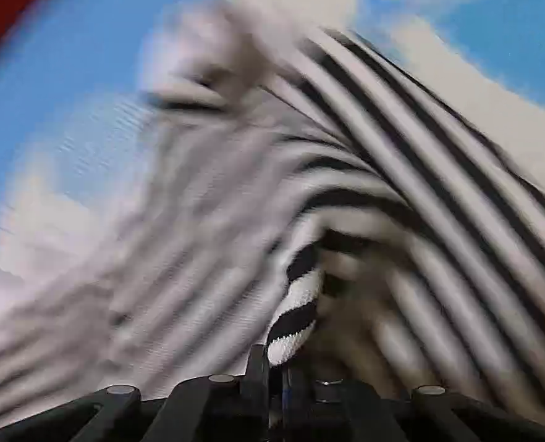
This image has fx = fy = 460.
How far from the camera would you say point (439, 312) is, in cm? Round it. ~18 centimetres
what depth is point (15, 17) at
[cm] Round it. ~56 centimetres
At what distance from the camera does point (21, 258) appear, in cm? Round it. ~38 centimetres
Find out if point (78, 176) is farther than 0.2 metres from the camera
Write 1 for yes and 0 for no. 1
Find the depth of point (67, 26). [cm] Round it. ~48 centimetres
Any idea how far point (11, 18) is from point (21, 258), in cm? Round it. ~41 centimetres
